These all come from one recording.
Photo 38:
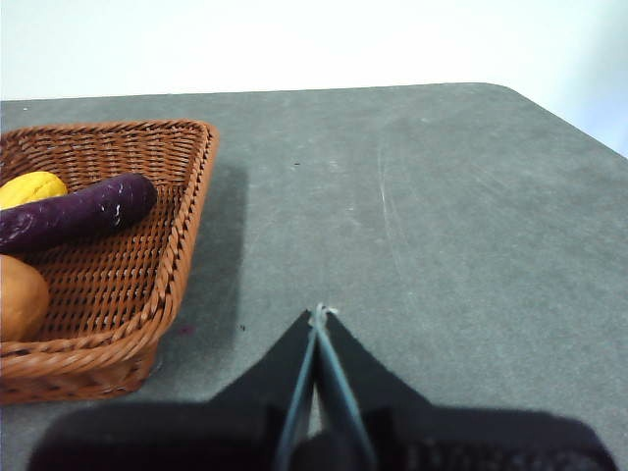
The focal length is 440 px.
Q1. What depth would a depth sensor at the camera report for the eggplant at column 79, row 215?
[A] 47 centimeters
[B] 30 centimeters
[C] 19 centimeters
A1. B

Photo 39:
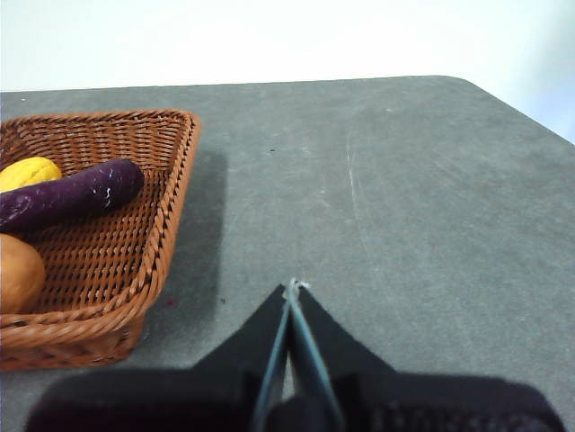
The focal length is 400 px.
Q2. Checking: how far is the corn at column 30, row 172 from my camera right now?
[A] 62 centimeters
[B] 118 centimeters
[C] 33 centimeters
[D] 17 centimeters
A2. C

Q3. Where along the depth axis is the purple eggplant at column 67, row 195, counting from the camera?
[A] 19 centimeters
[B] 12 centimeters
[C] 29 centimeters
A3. C

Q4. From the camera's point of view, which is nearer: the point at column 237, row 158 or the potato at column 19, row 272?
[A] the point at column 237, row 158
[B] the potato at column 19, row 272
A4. B

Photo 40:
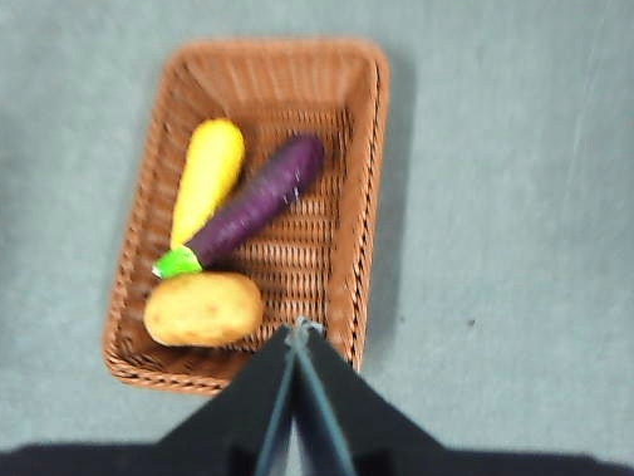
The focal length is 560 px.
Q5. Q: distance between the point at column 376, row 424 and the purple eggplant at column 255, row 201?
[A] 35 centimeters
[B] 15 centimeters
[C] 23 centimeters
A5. A

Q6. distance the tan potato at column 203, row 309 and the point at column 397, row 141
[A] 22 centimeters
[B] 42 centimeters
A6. A

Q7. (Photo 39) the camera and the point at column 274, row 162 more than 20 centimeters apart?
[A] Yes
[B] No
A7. A

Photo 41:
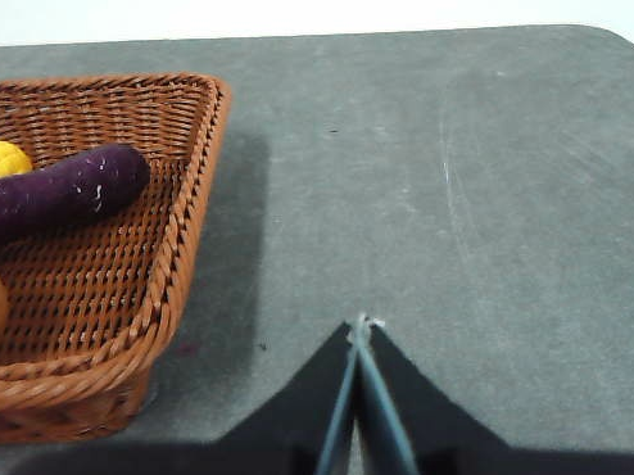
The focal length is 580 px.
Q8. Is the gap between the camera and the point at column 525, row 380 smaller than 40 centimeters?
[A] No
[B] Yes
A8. B

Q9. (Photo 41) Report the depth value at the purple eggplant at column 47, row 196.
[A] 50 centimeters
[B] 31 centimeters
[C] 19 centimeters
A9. B

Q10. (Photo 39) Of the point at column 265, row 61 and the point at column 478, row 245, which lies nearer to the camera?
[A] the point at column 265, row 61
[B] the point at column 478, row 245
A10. B

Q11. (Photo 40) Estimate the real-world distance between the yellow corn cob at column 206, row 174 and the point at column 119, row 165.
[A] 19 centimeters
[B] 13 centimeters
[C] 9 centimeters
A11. B

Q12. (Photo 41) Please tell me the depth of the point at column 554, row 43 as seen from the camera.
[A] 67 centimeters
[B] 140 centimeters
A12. A

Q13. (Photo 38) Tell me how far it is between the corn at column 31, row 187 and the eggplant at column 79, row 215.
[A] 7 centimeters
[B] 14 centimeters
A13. A

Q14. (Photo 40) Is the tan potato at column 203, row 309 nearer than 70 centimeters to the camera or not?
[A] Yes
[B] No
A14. A

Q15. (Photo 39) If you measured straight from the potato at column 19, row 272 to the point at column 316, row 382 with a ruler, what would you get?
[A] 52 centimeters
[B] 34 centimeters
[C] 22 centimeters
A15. C

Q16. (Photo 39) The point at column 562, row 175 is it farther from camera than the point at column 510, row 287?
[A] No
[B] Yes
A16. B

